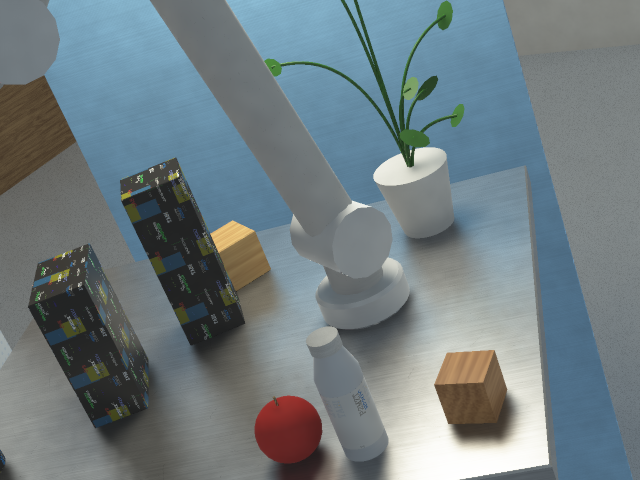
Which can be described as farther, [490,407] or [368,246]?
[368,246]

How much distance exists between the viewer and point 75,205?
4381 mm

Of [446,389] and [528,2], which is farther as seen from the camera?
[528,2]

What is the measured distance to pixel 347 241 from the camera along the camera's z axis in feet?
3.719

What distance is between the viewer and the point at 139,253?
6.119ft

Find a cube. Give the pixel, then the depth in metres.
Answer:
(471, 387), 0.953 metres

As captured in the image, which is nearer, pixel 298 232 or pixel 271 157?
pixel 271 157

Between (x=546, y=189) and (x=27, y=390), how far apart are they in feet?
2.833

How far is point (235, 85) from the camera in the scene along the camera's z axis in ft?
3.415

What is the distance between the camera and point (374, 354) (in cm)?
112.8

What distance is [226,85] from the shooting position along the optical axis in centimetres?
104.2

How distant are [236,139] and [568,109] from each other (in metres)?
2.089

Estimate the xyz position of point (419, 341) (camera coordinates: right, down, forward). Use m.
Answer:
(0.105, 0.107, 1.121)

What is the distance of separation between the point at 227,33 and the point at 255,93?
0.066m

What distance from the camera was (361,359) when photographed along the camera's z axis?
1.129 meters

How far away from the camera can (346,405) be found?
95.2 cm

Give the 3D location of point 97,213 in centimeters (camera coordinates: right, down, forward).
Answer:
(-88.3, -10.5, 421.5)

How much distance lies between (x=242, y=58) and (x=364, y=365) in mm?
342
